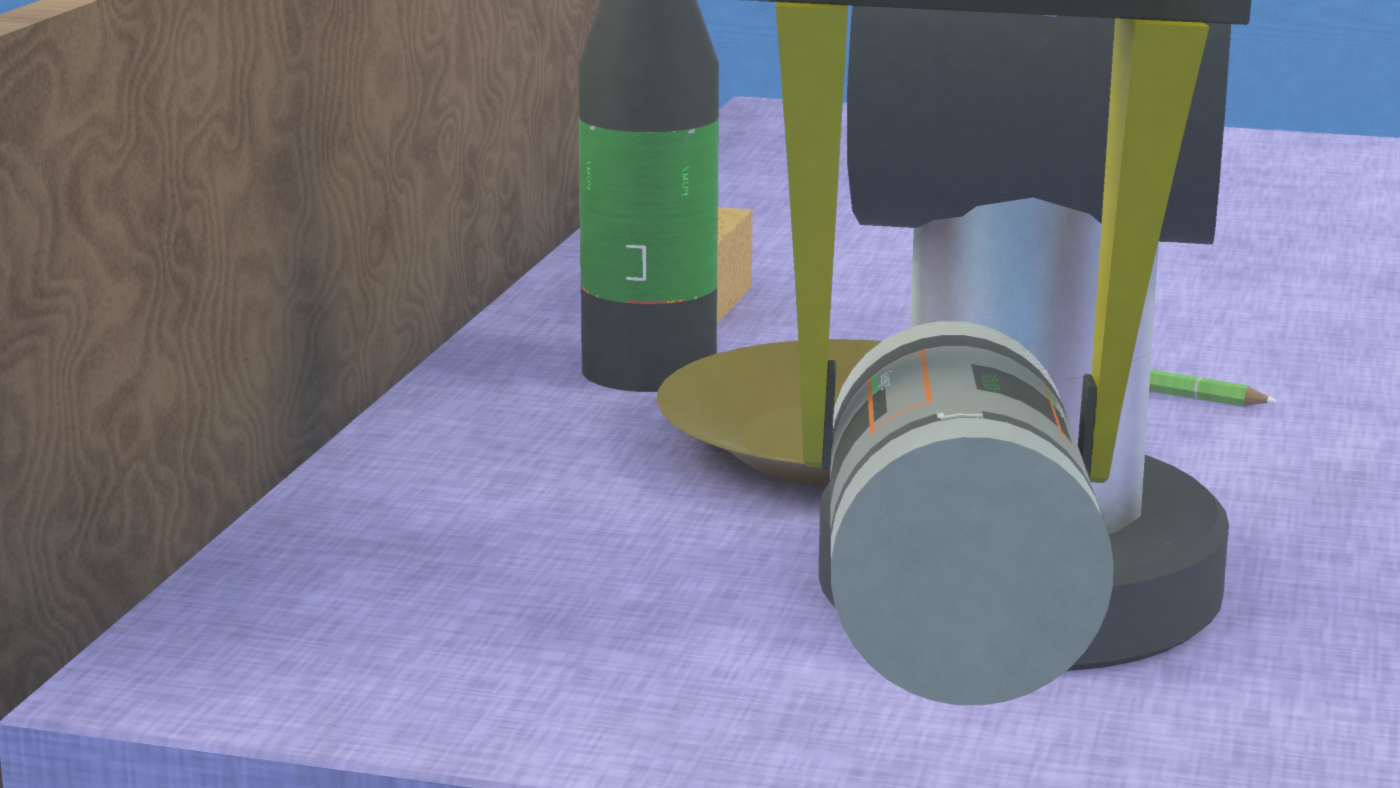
Depth estimate for the bottle at 963,518, please. Give it in meters. Round it. 0.50
distance point 1181,599 and the bottle at 963,518
Give it in meters. Round it. 0.36
Range to point 414,9? Give it in meters. Round it. 1.25
What is the distance between the camera and point 1050,252? Give it in meters. Round it. 0.82
Point 977,306 — depth? Give it in meters. Round it. 0.84
Measure how far point 977,306 and point 414,9 are from each other. Give it in meters. Round it. 0.50
Compare the depth of point 1377,131 and point 666,173. Which is farther? point 1377,131
Camera-to-point 1181,599 range? Give it in meters. Round it. 0.85
